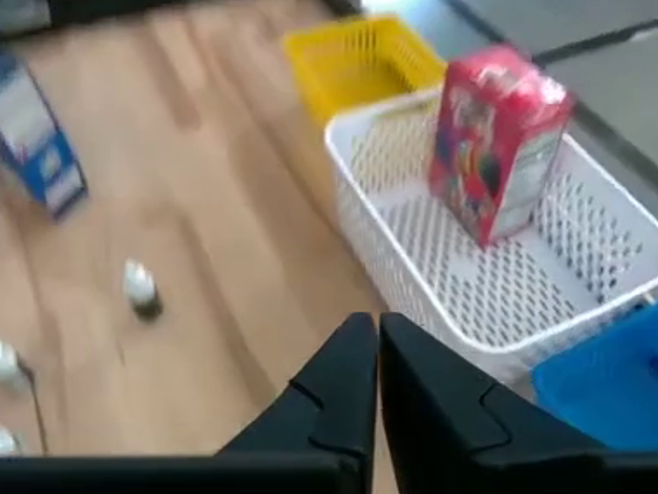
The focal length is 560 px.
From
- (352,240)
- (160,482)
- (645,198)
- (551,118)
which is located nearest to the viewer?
(160,482)

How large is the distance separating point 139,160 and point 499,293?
1.019ft

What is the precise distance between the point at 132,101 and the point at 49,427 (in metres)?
0.308

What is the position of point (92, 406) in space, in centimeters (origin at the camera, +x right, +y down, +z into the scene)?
(-14.4, 9.7, 34.4)

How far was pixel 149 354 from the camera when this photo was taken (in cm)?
36.6

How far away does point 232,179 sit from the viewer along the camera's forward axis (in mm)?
463

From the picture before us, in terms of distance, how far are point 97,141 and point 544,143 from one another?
0.366m

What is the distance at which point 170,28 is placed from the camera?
60.2 centimetres

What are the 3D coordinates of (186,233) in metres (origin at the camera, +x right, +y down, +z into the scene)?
(-0.108, -0.011, 0.428)

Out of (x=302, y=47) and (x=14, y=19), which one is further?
(x=14, y=19)

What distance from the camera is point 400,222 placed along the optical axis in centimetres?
43.3

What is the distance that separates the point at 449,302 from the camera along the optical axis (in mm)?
388

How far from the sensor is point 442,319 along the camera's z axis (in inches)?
11.23

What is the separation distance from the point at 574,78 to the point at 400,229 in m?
1.847

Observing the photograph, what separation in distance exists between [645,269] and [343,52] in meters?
0.319

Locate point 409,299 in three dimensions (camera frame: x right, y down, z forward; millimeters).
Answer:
(46, 30, 324)

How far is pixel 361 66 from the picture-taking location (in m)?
0.535

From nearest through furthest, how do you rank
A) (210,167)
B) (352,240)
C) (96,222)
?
(352,240), (96,222), (210,167)

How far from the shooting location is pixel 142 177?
18.27 inches

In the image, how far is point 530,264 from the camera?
0.406 metres

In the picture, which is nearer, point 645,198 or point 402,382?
point 402,382

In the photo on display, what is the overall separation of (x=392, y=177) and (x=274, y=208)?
0.312 feet

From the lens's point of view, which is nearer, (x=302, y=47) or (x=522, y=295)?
(x=522, y=295)
